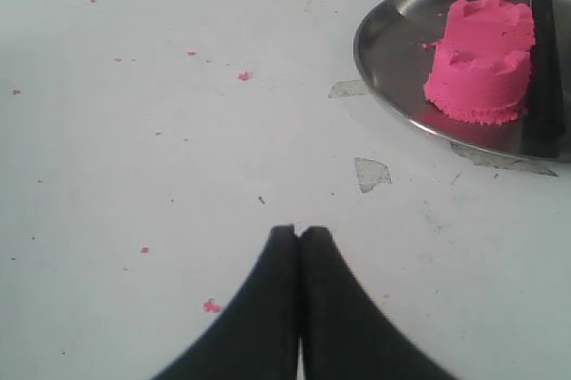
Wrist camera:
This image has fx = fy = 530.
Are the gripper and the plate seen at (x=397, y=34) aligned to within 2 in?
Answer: no
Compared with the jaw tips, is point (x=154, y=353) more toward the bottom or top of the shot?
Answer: bottom
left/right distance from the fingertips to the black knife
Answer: right by 6.7 in
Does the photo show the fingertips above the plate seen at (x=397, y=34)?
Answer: no
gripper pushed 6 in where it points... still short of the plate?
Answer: yes
